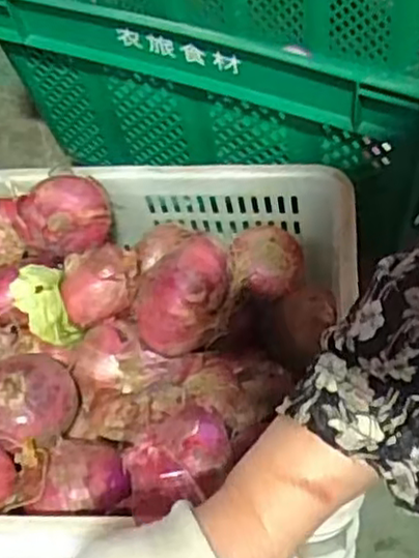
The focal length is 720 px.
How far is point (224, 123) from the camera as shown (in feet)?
2.636

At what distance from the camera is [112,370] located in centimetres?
65.9

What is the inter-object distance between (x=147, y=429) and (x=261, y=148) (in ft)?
1.093

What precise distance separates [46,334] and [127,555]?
1.200 ft

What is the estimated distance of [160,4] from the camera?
3.736 feet

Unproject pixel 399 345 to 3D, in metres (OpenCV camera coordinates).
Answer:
(0.091, 0.032, 0.343)

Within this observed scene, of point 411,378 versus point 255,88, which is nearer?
point 411,378

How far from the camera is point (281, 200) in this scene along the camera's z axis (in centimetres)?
74.3

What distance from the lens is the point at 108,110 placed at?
89.4 cm

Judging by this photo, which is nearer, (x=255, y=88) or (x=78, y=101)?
(x=255, y=88)

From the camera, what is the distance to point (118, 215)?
2.575 feet

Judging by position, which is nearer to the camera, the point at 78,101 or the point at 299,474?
the point at 299,474

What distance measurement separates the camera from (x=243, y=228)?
781 millimetres

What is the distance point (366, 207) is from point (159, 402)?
12.44 inches

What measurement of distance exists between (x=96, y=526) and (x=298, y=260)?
333 mm

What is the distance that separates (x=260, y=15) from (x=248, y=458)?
0.882 meters

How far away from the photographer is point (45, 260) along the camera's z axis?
0.734 m

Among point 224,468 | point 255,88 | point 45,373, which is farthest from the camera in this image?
point 255,88

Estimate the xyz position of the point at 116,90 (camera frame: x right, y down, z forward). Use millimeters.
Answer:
(-109, -222, 848)

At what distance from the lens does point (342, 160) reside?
739 millimetres

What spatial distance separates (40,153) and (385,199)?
669 mm

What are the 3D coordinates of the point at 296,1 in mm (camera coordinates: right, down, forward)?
(126, -407, 1033)

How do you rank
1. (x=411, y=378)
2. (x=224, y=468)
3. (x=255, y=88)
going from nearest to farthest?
1. (x=411, y=378)
2. (x=224, y=468)
3. (x=255, y=88)
